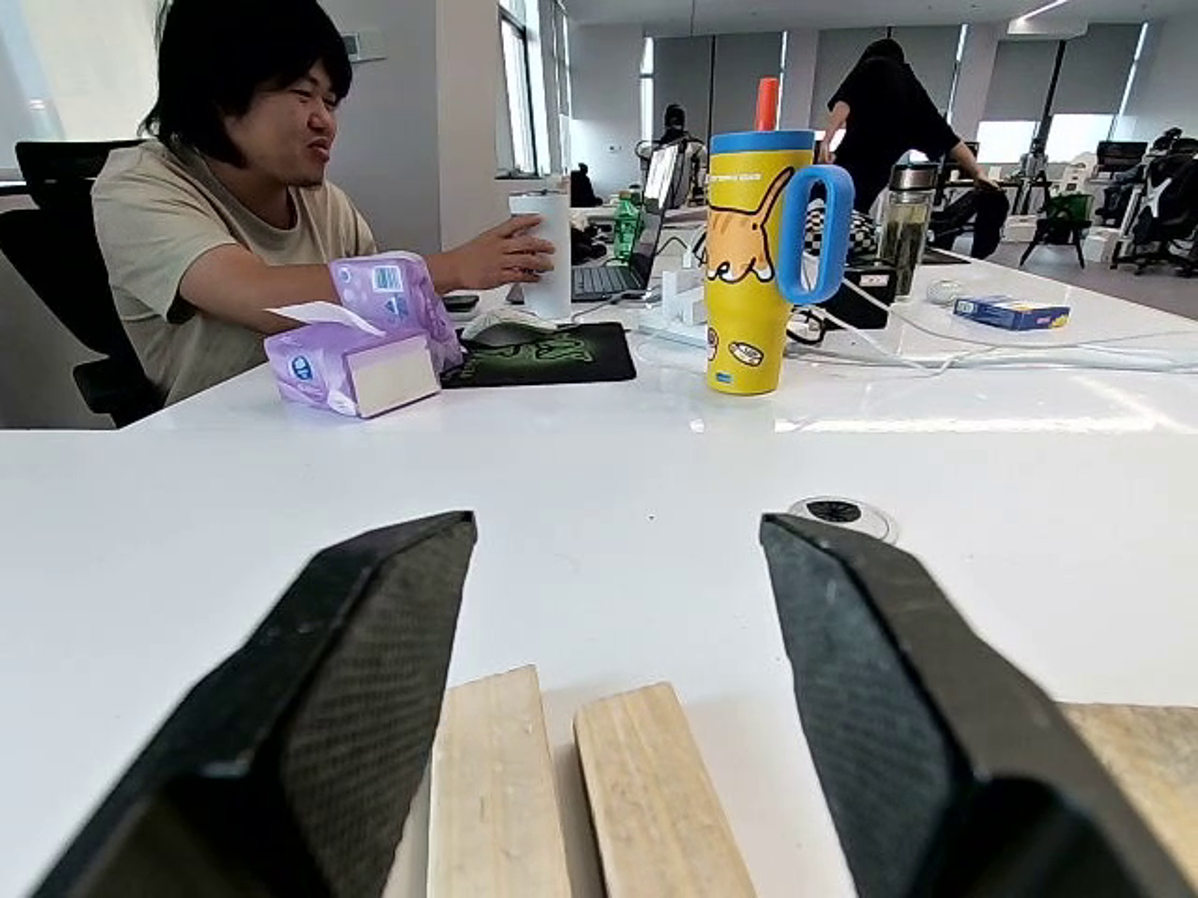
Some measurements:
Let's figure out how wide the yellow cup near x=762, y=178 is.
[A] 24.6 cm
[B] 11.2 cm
[B] 11.2 cm

